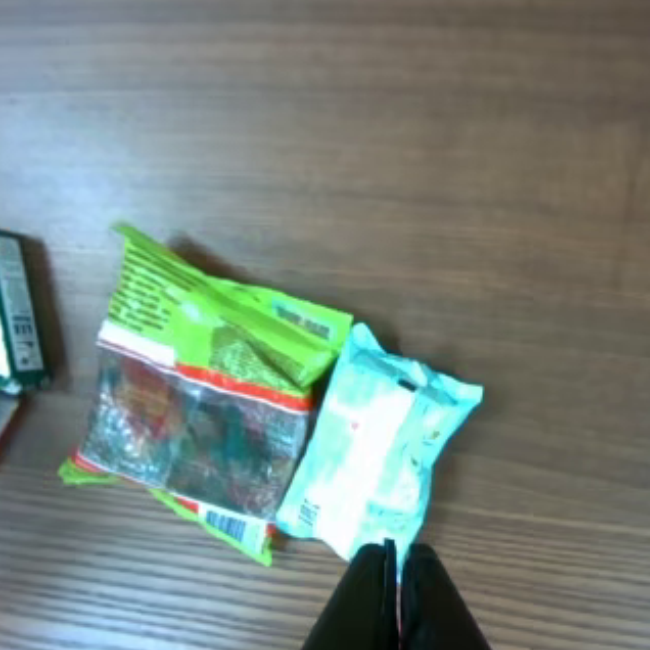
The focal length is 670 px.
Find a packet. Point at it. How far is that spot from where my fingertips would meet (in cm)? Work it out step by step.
Where the fingertips would meet: at (395, 574), depth ~ 9.5 cm
Packet: at (395, 407), depth ~ 34.7 cm
Ahead = object depth - fingertip depth = 34.7 - 9.5 = 25.2 cm
Right of the fingertips ~ 0.0 cm
Down from the fingertips ~ 0.5 cm
Straight-line distance = sqrt(ahead**2 + right**2 + down**2) = sqrt(25.2**2 + 0.0**2 + 0.5**2) = 25.2 cm
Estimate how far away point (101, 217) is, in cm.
40.7
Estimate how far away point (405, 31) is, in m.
0.381
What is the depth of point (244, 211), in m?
0.394
